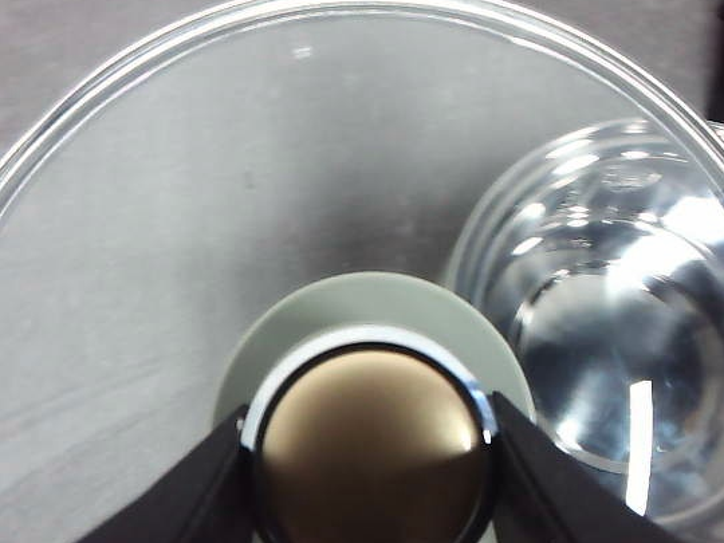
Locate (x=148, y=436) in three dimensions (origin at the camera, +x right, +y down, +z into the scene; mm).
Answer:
(-148, 114, 429)

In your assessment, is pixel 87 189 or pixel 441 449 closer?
pixel 441 449

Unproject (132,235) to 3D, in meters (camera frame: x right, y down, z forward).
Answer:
(-0.178, -0.028, 0.480)

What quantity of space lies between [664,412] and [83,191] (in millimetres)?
455

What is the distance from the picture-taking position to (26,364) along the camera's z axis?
449 mm

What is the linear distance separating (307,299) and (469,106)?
1.359 feet

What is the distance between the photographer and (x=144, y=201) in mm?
490

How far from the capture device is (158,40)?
0.166 meters

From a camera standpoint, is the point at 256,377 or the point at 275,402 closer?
the point at 275,402

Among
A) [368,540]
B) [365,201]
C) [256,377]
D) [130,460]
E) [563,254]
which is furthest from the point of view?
[365,201]

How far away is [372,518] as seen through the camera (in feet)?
0.330

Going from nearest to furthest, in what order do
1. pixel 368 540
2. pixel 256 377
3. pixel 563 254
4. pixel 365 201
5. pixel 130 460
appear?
pixel 368 540, pixel 256 377, pixel 563 254, pixel 130 460, pixel 365 201

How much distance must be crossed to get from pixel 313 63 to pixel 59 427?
0.346 m

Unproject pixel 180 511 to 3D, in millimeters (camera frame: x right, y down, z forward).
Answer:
(-25, 33, 85)

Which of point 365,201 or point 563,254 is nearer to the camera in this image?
point 563,254

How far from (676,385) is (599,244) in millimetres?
103

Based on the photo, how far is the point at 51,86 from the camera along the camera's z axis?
0.532 m

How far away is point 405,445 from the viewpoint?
4.05 inches

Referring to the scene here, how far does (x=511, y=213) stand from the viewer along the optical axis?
347 mm

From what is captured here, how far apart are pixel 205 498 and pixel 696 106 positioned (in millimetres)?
533

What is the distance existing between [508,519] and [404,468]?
2.1 cm

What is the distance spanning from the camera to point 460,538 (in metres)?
0.100

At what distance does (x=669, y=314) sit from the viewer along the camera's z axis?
0.403 metres
